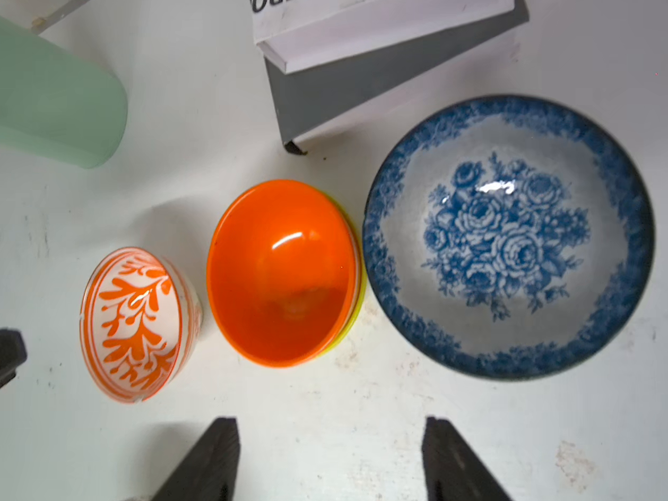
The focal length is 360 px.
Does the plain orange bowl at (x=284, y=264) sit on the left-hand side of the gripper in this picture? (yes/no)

Yes

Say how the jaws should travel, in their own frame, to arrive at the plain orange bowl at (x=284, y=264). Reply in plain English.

It's 3.2 cm left, 5.6 cm down and 17.7 cm forward.

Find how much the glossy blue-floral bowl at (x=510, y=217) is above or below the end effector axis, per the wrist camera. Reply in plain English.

1.0 cm up relative to the gripper axis.

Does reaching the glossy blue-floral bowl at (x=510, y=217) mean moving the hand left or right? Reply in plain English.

Right.

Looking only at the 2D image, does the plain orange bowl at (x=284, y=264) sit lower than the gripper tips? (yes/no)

No.

